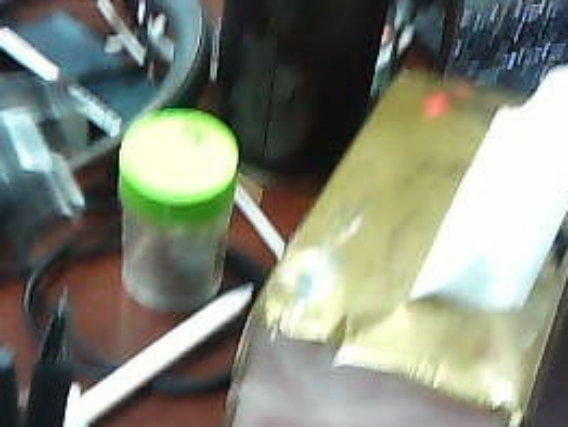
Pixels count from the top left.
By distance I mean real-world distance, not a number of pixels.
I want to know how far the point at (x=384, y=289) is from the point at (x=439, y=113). 119mm.
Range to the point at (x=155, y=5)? 568mm.
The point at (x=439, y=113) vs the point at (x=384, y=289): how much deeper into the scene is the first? 89mm.
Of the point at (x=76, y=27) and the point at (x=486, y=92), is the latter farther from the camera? No.
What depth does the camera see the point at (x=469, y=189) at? 392mm.
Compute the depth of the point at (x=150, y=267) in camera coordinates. 443mm.
